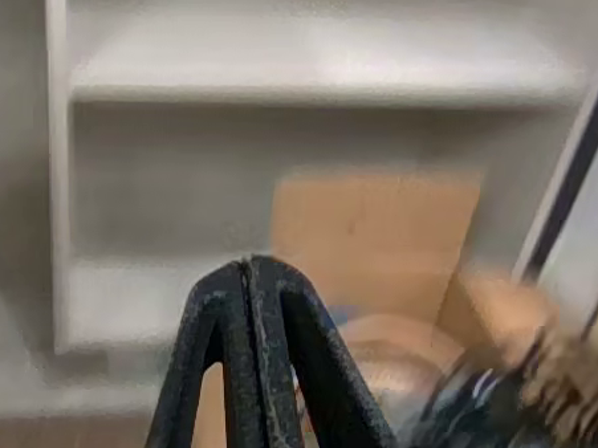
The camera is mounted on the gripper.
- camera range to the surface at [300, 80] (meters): 0.900
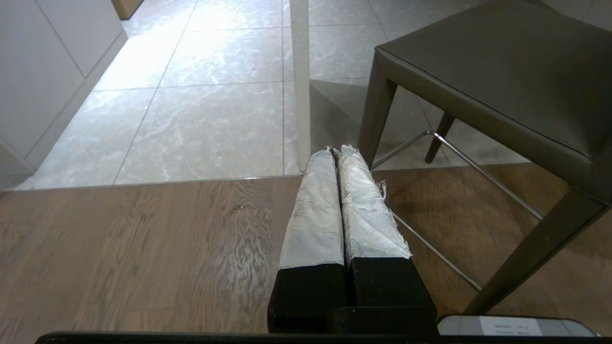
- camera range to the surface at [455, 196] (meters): 1.068
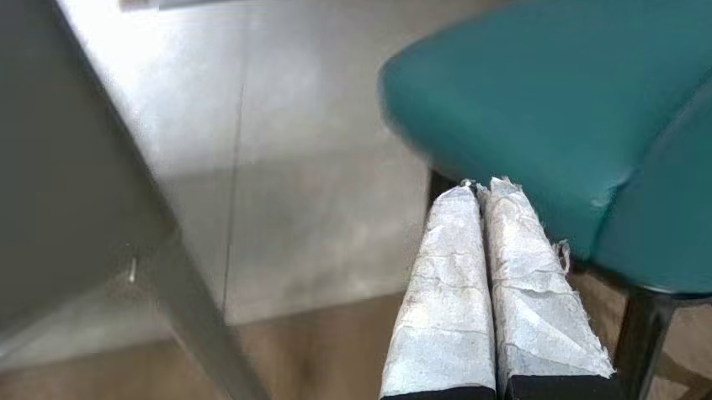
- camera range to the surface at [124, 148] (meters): 0.445
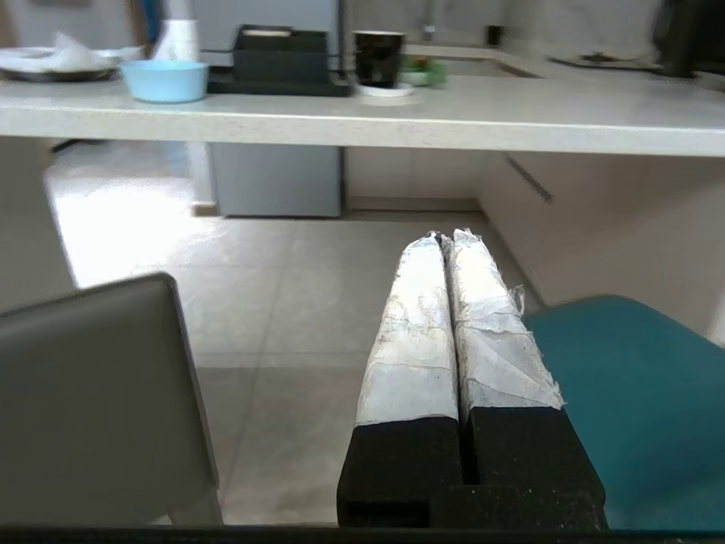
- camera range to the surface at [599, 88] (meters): 1.063
